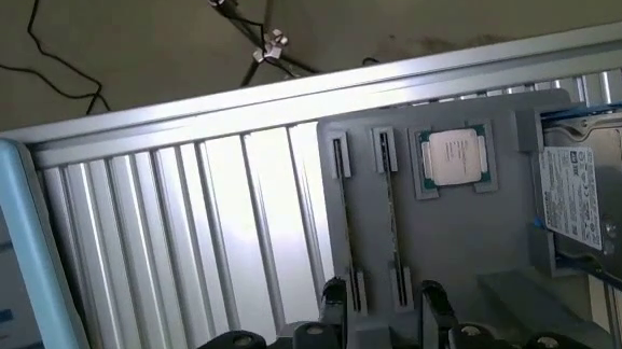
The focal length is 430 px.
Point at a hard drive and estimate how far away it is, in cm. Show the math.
Pixel: (602, 162)
Edge pixels: (598, 115), (612, 282)
Apparent size = √((612 − 598)² + (282 − 115)²) = 168 px
Physical size ≈ 9.7 cm
Depth = focal length × physical size / apparent size = 430 × 9.7 / 168 = 24.8 cm
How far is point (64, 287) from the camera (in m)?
0.330
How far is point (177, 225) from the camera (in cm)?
35.7
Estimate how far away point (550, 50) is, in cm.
34.4
